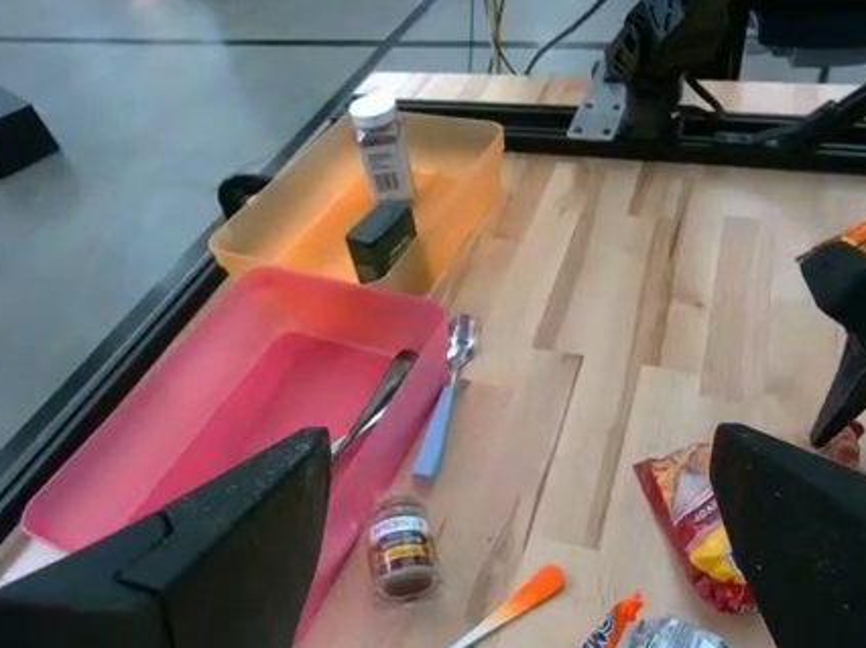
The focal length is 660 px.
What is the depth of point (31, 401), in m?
1.876
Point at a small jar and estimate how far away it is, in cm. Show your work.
Position in the image: (401, 545)
Edge pixels: (388, 496), (411, 597)
Size in pixels = √((411 - 388)² + (597 - 496)²) = 104 px
Physical size ≈ 6.0 cm
Depth = focal length · physical size / size in pixels = 660 · 6.0 / 104 = 38.1 cm
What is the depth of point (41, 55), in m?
3.745
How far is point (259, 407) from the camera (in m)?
0.524
